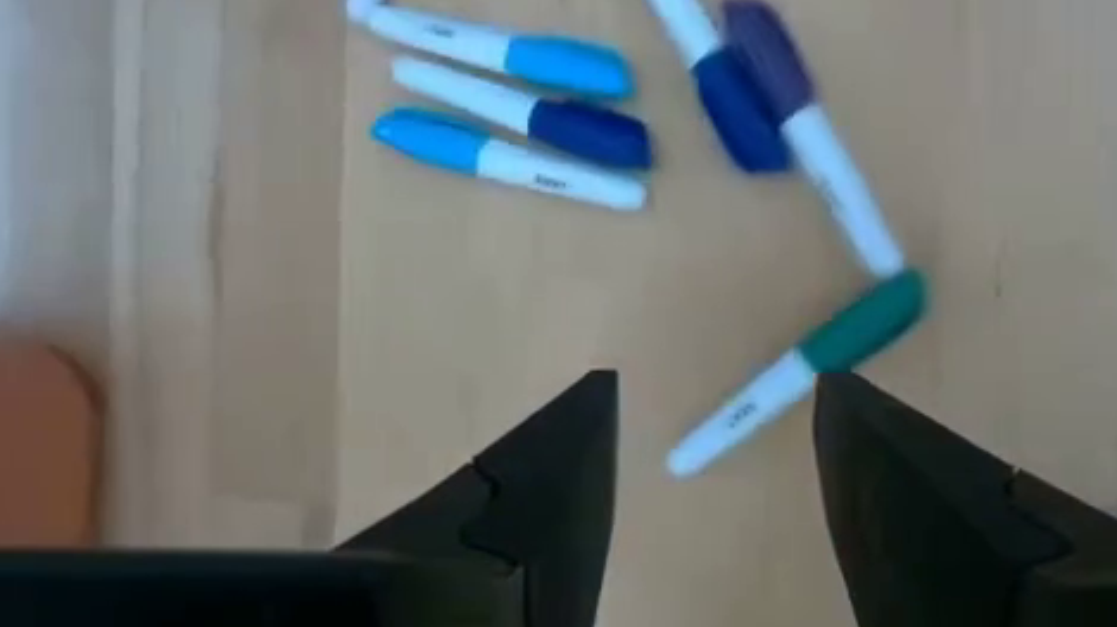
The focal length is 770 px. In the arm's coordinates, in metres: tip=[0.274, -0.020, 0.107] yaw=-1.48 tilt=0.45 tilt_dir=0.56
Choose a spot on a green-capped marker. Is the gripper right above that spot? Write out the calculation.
Green-capped marker: at (797, 369)
Where the gripper would land: (770, 362)
Error right in the picture: about 0.007 m
Error up in the picture: about -0.002 m
Picture right, in the arm's axes = (cos(yaw), sin(yaw)) = (cos(-1.48), sin(-1.48)) = (0.091, -0.996)
Picture up, in the arm's axes = (-sin(yaw), cos(yaw)) = (0.996, 0.091)
Move = error right * picture right + error up * picture up = 0.007 * (0.091, -0.996) + (-0.002) * (0.996, 0.091) = (-0.001, -0.007) m
New position = tip + move = (0.274, -0.020) + (-0.001, -0.007) = (0.273, -0.027) m
Distance to move = sqrt((-0.001)^2 + (-0.007)^2) = 0.007 m
Lined up (within 0.02 m)? 0.007 < 0.02, so yes
